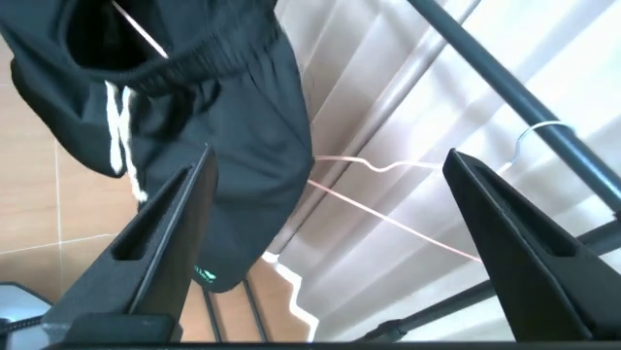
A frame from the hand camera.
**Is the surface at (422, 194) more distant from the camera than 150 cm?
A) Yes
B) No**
B

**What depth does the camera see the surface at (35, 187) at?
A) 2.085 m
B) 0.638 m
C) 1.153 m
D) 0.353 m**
C

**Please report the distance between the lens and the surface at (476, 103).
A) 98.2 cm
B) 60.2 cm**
B

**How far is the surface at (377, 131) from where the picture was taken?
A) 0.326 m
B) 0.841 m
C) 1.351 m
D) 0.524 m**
B

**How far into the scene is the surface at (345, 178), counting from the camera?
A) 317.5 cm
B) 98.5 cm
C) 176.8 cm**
B

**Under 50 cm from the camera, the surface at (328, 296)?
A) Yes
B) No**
B

